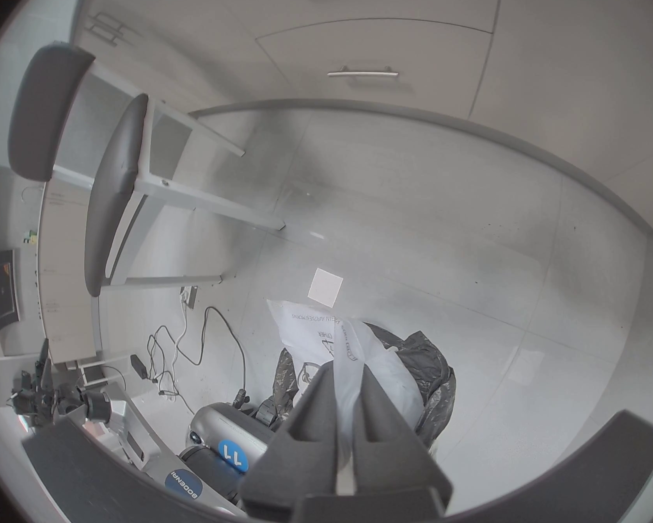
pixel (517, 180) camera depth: 37 cm
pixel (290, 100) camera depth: 60 cm
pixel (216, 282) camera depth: 72 cm
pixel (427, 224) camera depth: 46 cm
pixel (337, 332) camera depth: 9 cm
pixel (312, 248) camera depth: 58 cm
